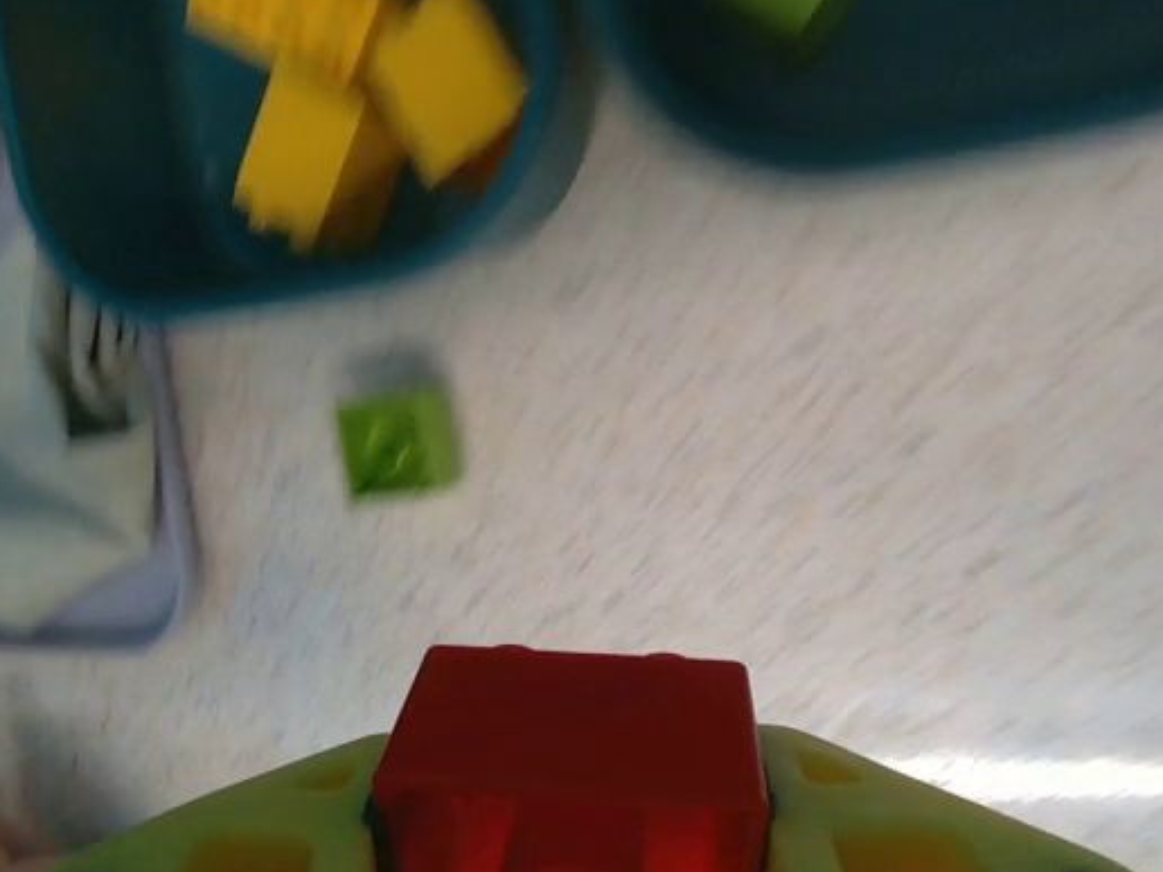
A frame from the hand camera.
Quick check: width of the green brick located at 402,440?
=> Around 3.4 centimetres across.
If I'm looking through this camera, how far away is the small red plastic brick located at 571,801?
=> I'd estimate 6.4 centimetres.
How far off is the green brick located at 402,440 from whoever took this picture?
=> Approximately 26.5 centimetres.
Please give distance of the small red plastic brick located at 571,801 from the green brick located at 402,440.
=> Best guess: 20.9 centimetres.
